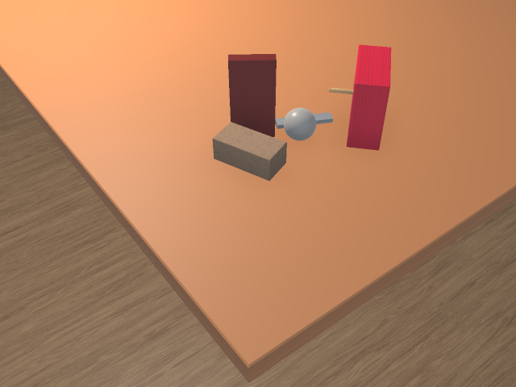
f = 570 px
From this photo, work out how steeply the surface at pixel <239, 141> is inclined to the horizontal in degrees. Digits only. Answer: 0
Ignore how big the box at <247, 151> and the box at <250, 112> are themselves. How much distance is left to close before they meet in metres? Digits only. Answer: 0.01
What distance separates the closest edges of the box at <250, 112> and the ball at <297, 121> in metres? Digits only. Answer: 0.01
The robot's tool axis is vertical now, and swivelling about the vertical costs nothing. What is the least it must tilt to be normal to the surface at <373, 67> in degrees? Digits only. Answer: 0
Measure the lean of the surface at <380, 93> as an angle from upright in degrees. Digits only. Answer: 0
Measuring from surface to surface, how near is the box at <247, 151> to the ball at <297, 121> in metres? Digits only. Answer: 0.03
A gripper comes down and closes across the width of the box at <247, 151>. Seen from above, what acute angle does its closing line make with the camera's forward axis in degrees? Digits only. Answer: 31
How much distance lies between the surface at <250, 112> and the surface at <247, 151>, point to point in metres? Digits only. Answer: 0.07
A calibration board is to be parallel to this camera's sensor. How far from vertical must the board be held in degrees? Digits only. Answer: 43
